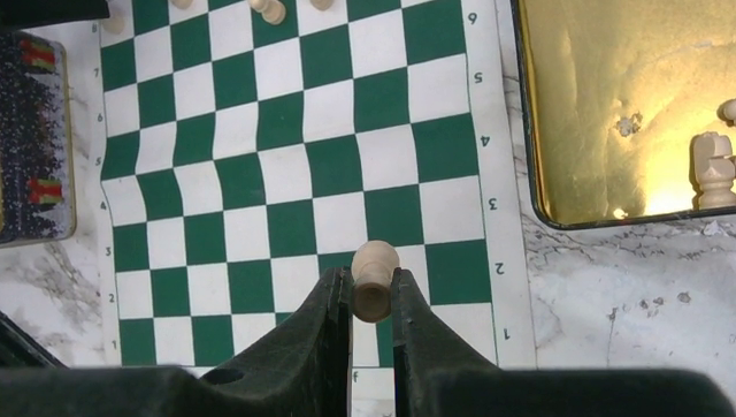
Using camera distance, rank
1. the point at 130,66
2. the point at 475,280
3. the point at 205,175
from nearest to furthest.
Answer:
1. the point at 475,280
2. the point at 205,175
3. the point at 130,66

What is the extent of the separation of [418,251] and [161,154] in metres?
0.215

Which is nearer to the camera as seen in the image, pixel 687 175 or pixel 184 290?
pixel 687 175

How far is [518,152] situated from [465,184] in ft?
0.116

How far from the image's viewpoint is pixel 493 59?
0.287m

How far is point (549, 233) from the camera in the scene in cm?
27.4

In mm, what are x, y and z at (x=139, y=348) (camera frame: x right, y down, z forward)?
(-177, 109, 393)

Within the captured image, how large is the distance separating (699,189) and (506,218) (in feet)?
0.320

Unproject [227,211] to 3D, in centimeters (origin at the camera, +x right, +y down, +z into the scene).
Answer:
(-10.0, 0.2, 36.1)

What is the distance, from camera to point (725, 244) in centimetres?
24.0

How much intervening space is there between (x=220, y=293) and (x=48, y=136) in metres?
0.200

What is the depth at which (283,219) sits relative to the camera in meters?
0.342

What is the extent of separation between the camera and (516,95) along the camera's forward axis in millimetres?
283

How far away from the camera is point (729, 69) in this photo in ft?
0.781

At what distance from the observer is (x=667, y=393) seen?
0.104 feet

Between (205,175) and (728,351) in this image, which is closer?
(728,351)

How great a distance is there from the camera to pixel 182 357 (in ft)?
1.235

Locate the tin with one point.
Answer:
[519, 85]
